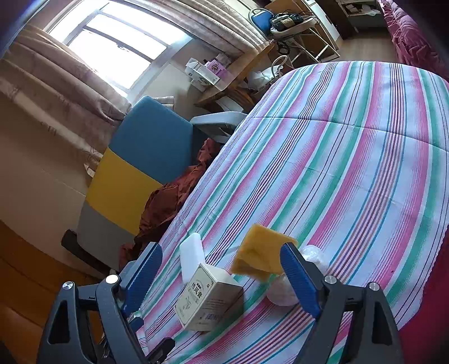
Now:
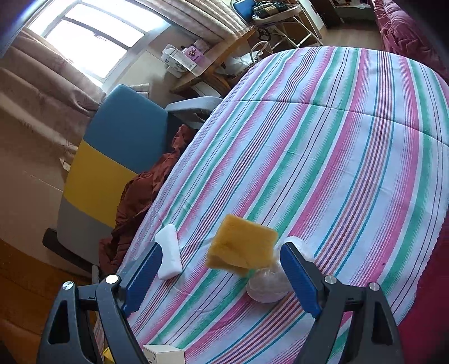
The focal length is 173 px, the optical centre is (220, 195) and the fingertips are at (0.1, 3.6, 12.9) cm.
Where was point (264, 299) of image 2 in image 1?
[283, 302]
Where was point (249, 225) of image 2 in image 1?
[273, 233]
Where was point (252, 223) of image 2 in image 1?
[275, 232]
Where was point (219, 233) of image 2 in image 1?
[245, 241]
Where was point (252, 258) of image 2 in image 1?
[274, 264]
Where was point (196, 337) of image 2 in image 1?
[213, 340]
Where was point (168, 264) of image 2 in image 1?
[193, 269]
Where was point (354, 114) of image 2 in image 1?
[369, 131]
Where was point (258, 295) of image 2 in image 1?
[277, 299]
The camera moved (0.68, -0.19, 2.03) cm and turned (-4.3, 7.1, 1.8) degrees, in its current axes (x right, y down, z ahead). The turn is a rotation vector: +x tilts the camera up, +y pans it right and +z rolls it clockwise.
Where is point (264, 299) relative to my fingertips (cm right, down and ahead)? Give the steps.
Same point in image 1: (283, 302)
Lens distortion: too large to triangulate
Estimated depth ≈ 13.9 cm
Right of the camera ≈ 4.2 cm
Down from the camera ≈ 9.9 cm
From the fingertips = (right, down, depth) - fingertips = (4.2, 9.9, 13.9) - (0.1, 3.6, 12.9) = (4.1, 6.3, 1.0) cm
Would the fingertips close on that exact spot? no
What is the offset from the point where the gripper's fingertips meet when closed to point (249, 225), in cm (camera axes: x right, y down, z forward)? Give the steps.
Same point in image 1: (273, 233)
Lens distortion: small
Corrected for the turn = (273, 233) rotated by (4.3, -7.1, -1.8) degrees = (251, 217)
Disparity in y = 217 - 225 = -8 px, too small to triangulate
Estimated depth ≈ 14.3 cm
Right of the camera = (x - centre x) * depth / focal length = (249 - 220) * 14.3 / 173 = 2.4 cm
Down from the camera = (y - centre y) * depth / focal length = (225 - 195) * 14.3 / 173 = 2.5 cm
From the fingertips = (right, down, depth) - fingertips = (2.4, 2.5, 14.3) - (0.1, 3.6, 12.9) = (2.3, -1.1, 1.4) cm
Would the fingertips close on that exact spot? no
